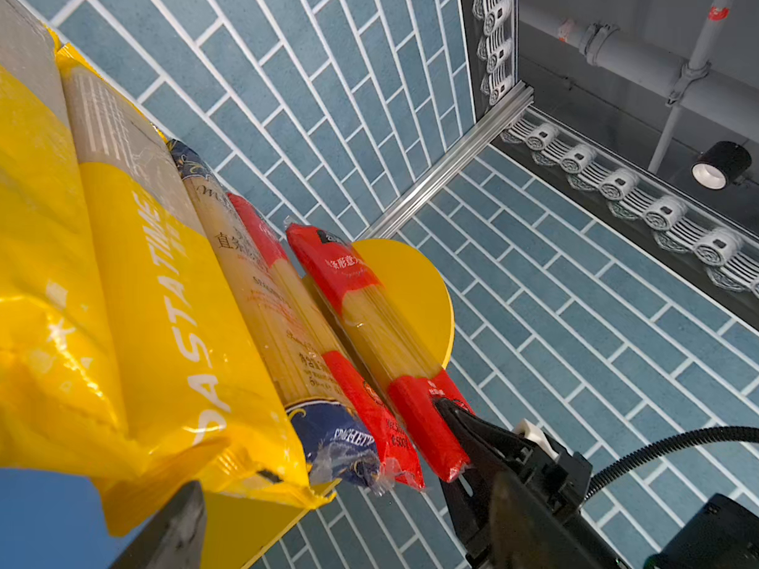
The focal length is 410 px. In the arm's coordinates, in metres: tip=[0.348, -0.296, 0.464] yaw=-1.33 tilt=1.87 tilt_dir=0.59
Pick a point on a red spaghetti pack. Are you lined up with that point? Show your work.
Red spaghetti pack: at (412, 378)
Where the gripper would land if lowered vertically: (271, 562)
Gap right in the image ~ 0.068 m
Gap up in the image ~ 0.227 m
Image right, in the arm's axes = (cos(yaw), sin(yaw)) = (cos(-1.33), sin(-1.33)) = (0.238, -0.971)
Image up, in the arm's axes = (-sin(yaw), cos(yaw)) = (0.971, 0.238)
Move = gap right * image right + gap up * image up = 0.068 * (0.238, -0.971) + 0.227 * (0.971, 0.238) = (0.237, -0.012) m
Target = tip + move = (0.348, -0.296) + (0.237, -0.012) = (0.585, -0.308) m
Distance to move = sqrt(0.237**2 + (-0.012)**2) = 0.237 m
Lined up (within 0.02 m)? 0.237 >= 0.02, so no
